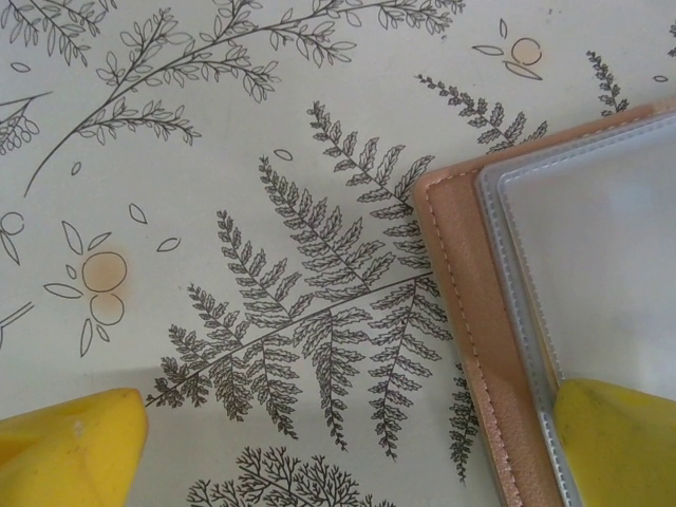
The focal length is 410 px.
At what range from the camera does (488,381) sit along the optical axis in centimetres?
9.9

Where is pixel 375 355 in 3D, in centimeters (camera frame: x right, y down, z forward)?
(0.9, 2.6, 10.5)

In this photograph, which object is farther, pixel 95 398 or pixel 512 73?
pixel 512 73

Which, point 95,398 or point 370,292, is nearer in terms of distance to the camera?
point 95,398

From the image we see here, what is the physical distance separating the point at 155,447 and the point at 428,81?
0.394 ft

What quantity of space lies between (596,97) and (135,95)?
0.400 ft

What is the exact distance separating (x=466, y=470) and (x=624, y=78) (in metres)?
0.107

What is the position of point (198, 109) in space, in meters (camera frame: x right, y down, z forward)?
(-0.039, -0.039, 0.111)

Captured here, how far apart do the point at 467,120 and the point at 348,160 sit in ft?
0.106

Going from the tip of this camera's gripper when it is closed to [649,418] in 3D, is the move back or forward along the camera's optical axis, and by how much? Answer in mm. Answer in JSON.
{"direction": "back", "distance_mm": 23}

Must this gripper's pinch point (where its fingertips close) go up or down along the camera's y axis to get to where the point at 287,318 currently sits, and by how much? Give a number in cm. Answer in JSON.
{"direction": "up", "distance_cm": 1.8}

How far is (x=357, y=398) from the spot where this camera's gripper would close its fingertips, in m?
0.012

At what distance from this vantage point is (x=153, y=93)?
0.367ft

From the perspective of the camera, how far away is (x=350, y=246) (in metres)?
0.107

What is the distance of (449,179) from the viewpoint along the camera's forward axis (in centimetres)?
10.2

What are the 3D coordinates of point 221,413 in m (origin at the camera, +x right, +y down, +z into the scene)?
(-0.032, 0.042, 0.107)

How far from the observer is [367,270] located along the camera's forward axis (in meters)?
0.106

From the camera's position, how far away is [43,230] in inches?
4.44

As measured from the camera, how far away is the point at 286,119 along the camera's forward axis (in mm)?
109

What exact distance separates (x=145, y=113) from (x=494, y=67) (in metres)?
0.094

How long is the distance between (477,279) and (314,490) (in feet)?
0.223

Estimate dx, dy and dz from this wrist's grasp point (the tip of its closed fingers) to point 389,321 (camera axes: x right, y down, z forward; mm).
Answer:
(10, -17, 11)

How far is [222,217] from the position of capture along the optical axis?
0.359 feet

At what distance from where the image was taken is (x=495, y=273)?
3.93 inches

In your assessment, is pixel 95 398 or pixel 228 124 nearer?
pixel 95 398
